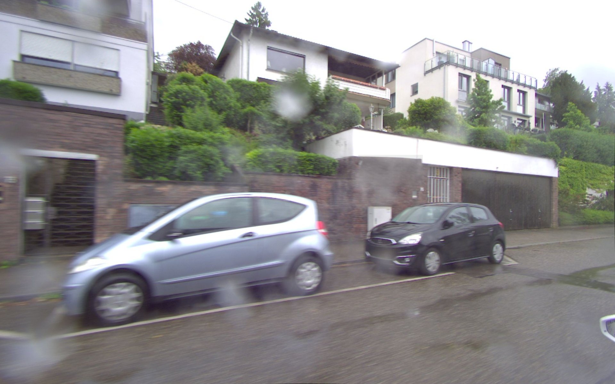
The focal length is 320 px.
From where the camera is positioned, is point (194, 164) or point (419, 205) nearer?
point (194, 164)

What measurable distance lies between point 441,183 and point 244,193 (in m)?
8.81

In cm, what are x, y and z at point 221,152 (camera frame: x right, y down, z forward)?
(-276, -126, 988)

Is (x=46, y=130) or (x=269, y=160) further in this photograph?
(x=269, y=160)

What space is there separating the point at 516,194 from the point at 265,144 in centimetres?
1294

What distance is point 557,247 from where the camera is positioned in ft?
33.4

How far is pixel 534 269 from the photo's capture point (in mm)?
6647

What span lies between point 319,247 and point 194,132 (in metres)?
6.08

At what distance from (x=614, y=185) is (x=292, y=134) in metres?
27.6

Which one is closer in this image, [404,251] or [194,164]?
[404,251]

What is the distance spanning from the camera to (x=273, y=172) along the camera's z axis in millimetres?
9374

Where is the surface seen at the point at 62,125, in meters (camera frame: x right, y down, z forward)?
(-5.37, -1.44, 6.85)

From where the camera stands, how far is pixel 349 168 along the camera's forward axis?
10.9 meters

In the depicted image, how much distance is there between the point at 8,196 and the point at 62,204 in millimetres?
2931

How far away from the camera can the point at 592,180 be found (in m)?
23.4

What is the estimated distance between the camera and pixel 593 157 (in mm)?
23722

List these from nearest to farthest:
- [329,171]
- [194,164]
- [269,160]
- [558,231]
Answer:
[194,164] → [269,160] → [329,171] → [558,231]

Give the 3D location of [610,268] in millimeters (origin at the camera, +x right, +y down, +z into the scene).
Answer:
(6572, 1567, 6882)

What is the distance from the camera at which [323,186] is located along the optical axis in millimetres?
10228

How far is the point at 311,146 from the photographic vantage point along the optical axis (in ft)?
44.1

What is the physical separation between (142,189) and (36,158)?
2108mm

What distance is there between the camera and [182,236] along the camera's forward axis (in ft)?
13.5

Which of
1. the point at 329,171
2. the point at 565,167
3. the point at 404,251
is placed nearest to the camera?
the point at 404,251
